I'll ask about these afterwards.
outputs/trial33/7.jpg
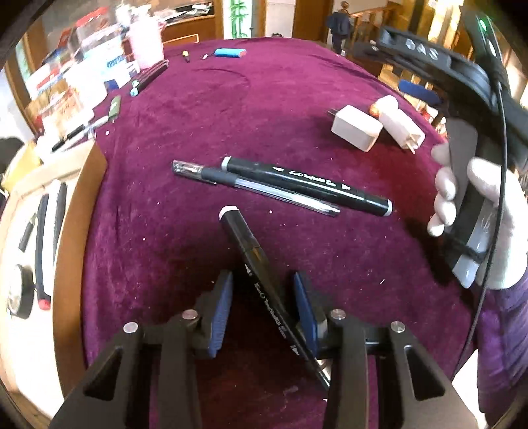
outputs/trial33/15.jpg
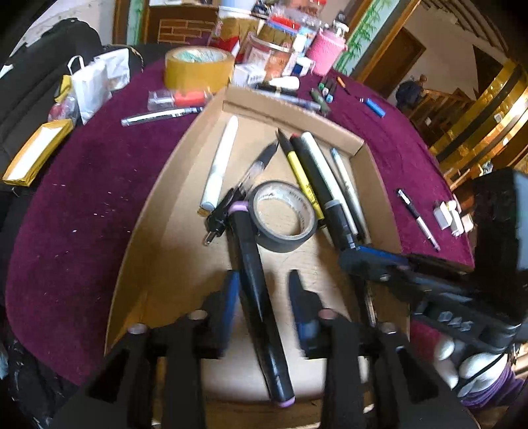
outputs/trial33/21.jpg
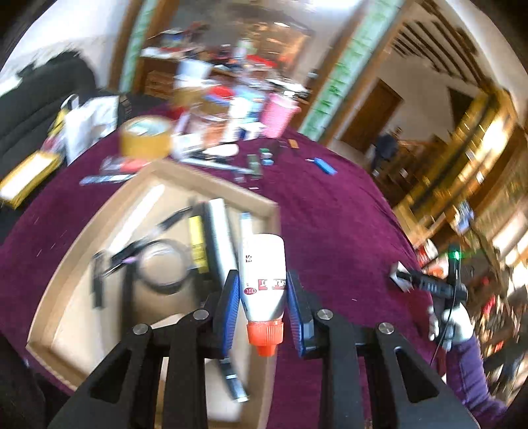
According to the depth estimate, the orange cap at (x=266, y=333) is 4 inches from the camera.
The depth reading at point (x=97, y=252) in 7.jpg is 5 inches.
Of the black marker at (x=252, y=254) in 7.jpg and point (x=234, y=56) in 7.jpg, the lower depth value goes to the black marker at (x=252, y=254) in 7.jpg.
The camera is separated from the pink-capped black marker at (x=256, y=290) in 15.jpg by 5 inches.
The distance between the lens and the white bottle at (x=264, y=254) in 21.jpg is 4 inches.
